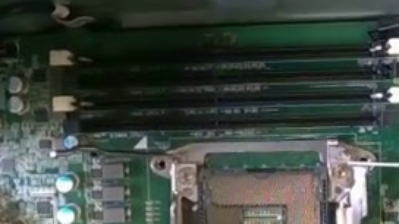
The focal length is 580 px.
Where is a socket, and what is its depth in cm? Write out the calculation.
Position in the image: (260, 208)
Edge pixels: (171, 212), (363, 216)
Size in the image = sqrt((363 - 171)**2 + (216 - 212)**2) = 192 px
Real size ~ 8.8 cm
Depth = focal length * real size / size in the image = 580 * 8.8 / 192 = 26.6 cm
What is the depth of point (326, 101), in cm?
26.5
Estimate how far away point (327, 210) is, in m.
0.266
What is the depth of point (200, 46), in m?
0.272
